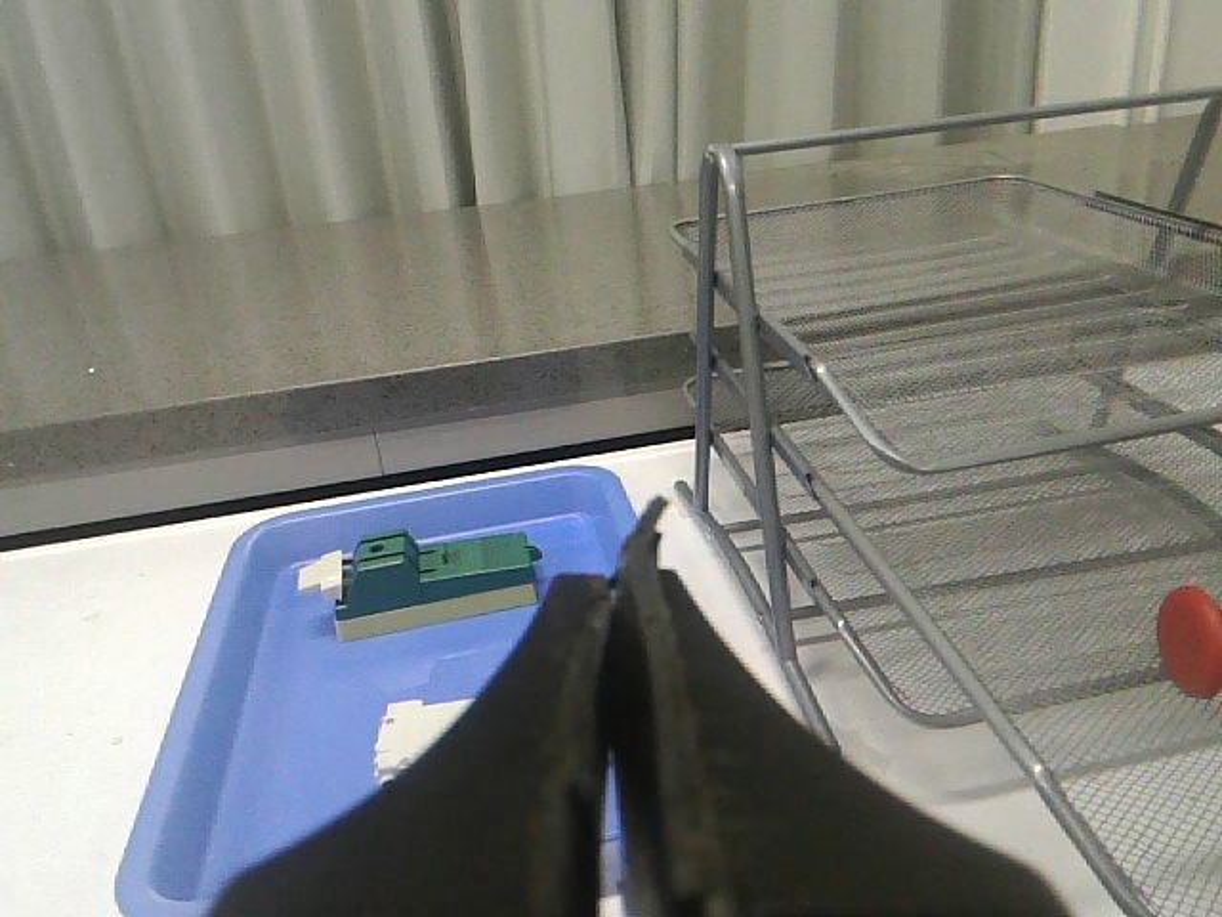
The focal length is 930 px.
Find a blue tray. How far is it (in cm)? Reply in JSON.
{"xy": [249, 763], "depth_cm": 47.4}
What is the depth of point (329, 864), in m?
0.063
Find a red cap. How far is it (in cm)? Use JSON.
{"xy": [1192, 639], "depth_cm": 33.4}
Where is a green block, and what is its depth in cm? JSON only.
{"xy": [436, 579], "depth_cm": 55.4}
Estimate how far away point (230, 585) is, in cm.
57.8
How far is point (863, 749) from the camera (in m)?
0.451
